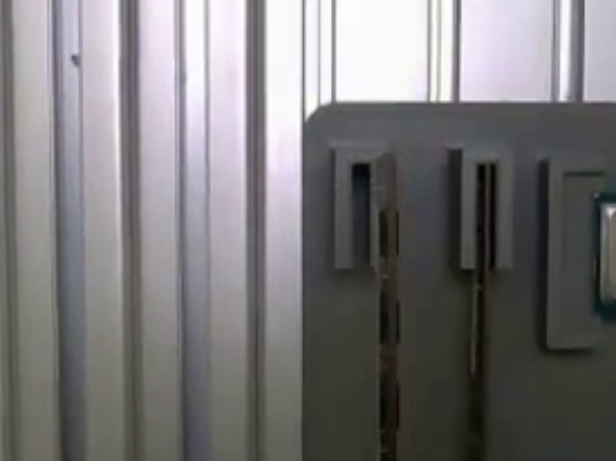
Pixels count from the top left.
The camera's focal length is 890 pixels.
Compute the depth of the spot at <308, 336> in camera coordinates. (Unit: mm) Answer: 276
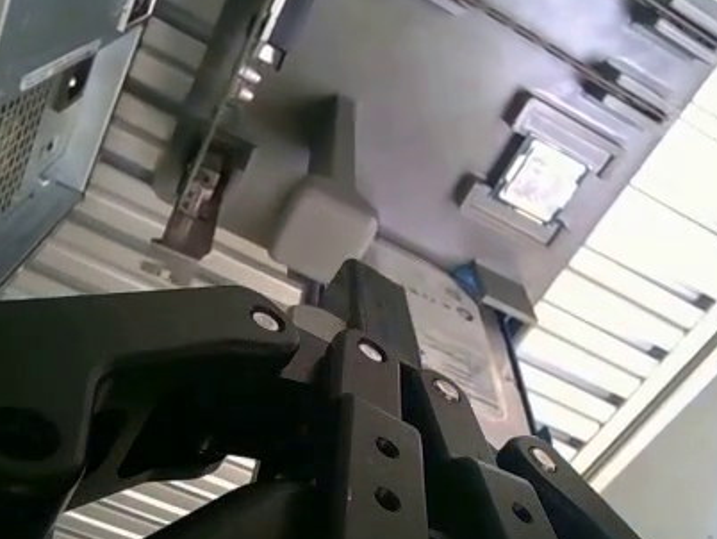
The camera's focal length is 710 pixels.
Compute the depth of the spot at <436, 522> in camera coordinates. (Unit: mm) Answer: 96
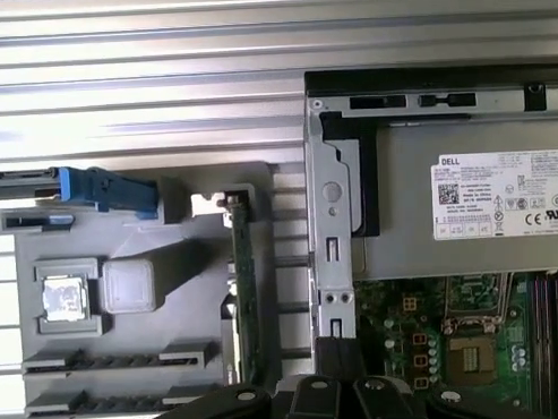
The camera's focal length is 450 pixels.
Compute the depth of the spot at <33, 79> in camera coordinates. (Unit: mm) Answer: 390
